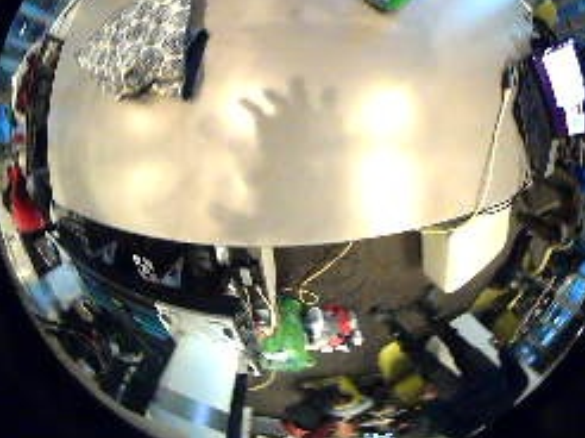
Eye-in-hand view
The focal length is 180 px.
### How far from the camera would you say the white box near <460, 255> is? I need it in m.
That's 0.77 metres.

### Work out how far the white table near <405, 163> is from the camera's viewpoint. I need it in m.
Maybe 0.21 metres.

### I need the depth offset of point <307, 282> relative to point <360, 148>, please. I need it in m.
My estimate is 1.02 metres.

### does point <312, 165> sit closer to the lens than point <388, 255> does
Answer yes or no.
Yes

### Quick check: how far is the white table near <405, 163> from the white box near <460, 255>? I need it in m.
It's about 0.99 metres.

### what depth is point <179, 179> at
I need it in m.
I'd estimate 0.22 metres.

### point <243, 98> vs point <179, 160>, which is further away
Point <179, 160> is more distant.

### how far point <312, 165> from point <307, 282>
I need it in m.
It's about 1.12 metres.

